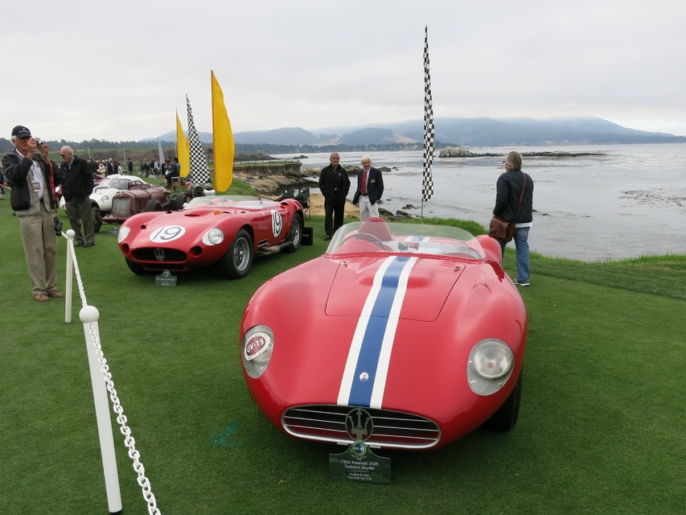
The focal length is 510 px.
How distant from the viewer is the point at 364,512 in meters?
2.40

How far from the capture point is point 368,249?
4324 millimetres

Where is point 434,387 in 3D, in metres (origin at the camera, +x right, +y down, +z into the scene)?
(0.46, 0.66, 2.57)

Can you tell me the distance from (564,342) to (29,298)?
595 cm

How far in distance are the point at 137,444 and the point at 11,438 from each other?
0.75 m

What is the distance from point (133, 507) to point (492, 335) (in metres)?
2.01

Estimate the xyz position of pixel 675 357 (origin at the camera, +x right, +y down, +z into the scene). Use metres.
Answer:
(2.86, 0.86, 4.38)

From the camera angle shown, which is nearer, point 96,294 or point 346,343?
point 346,343

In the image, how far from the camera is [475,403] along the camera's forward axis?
2.59 metres

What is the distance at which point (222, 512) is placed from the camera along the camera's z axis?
240 cm

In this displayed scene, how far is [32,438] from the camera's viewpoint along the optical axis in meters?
3.00

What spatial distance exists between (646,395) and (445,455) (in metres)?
1.80

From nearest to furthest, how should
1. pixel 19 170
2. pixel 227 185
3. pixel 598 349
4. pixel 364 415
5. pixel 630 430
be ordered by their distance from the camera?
pixel 364 415, pixel 630 430, pixel 598 349, pixel 19 170, pixel 227 185

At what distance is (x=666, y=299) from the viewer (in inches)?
255

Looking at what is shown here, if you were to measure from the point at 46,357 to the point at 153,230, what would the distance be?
2.81 m

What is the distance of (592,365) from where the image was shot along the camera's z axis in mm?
4202

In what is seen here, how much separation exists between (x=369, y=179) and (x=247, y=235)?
10.4ft

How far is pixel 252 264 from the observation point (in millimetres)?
8298

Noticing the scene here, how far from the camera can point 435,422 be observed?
246cm

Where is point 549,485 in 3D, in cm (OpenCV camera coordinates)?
(106, 117, 261)

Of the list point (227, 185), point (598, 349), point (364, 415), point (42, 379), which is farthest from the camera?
point (227, 185)

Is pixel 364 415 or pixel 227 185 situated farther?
pixel 227 185
